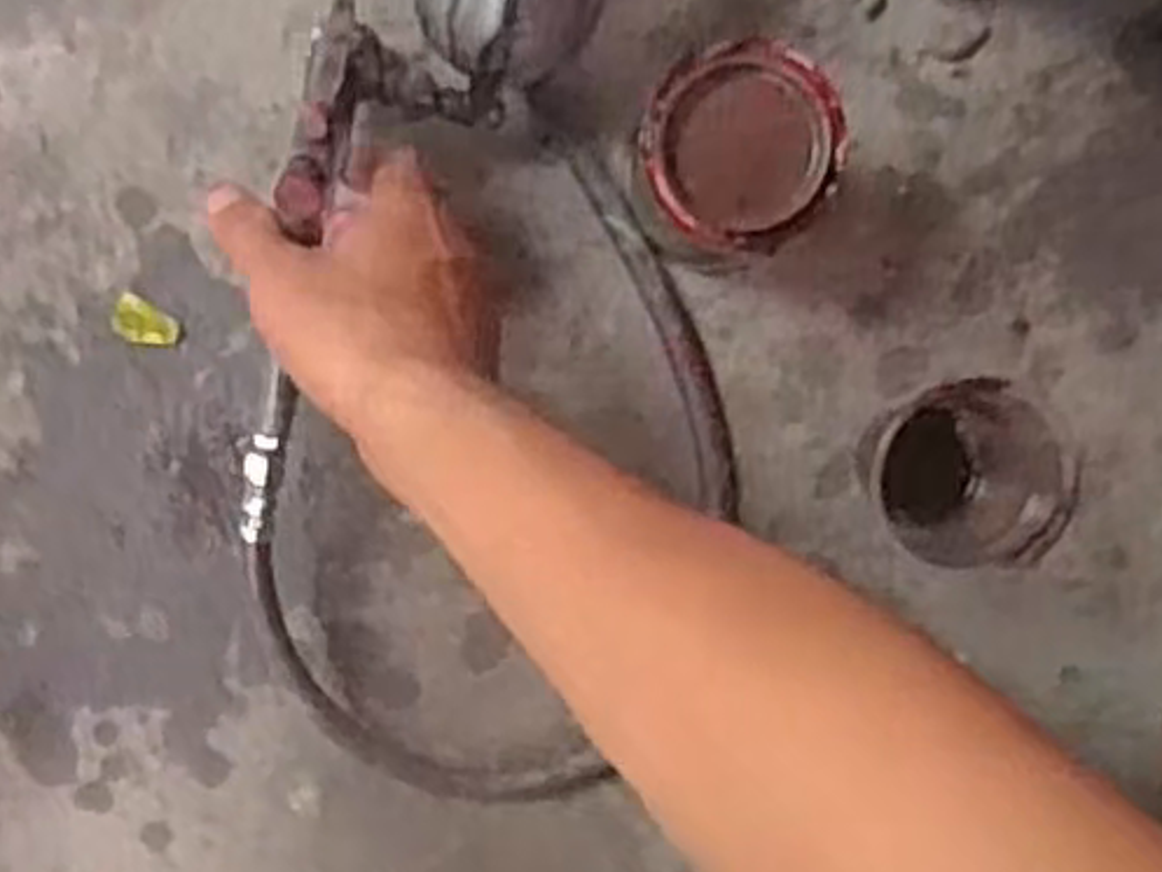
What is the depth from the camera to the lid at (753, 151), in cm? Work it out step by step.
Edge pixels: (742, 39), (742, 262)
Actual size across the line of sight ≈ 8.0 cm
Apparent size = 262 - 39 = 223 px
Focal length ≈ 1520 px
Distance from the camera = focal length * actual size / apparent size = 1520 * 8.0 / 223 = 54.5 cm
